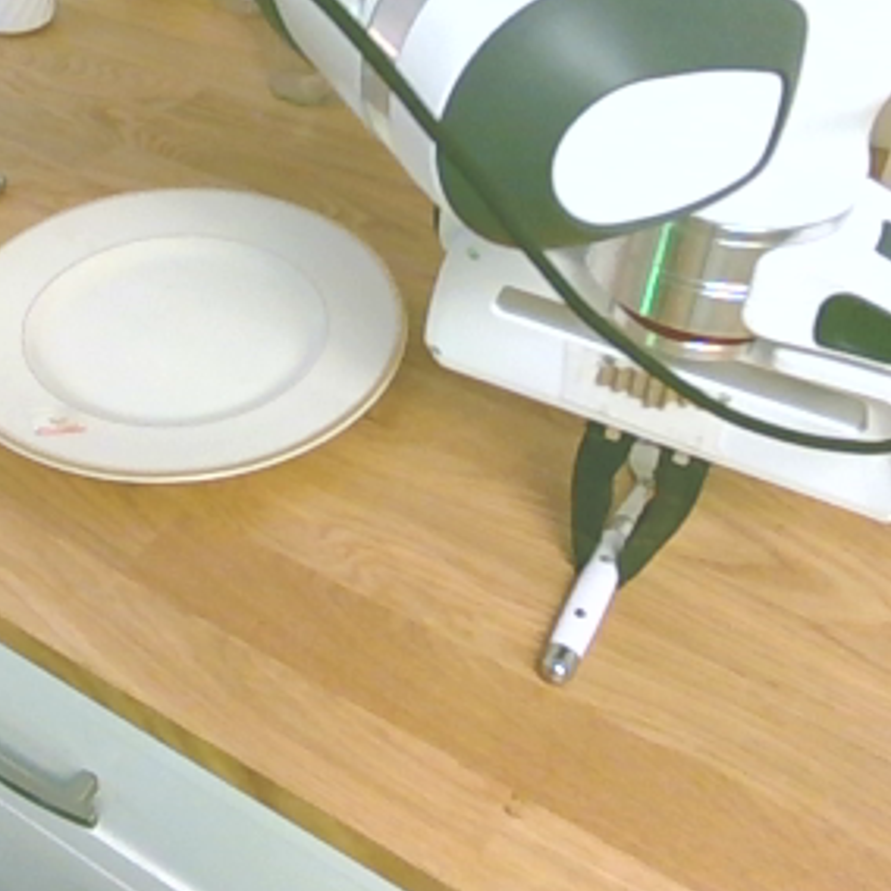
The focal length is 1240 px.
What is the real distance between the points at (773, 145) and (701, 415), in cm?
15.2
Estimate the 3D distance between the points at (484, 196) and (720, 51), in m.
0.069
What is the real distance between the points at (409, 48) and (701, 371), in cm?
19.6
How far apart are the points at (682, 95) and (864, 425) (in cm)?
18.3
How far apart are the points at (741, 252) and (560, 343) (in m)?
0.101
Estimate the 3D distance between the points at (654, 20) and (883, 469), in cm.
22.0
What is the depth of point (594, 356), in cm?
47.9
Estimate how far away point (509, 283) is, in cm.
48.3
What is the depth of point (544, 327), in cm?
48.3
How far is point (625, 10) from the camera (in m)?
0.309
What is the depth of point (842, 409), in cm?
44.0
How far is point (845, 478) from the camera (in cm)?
45.1
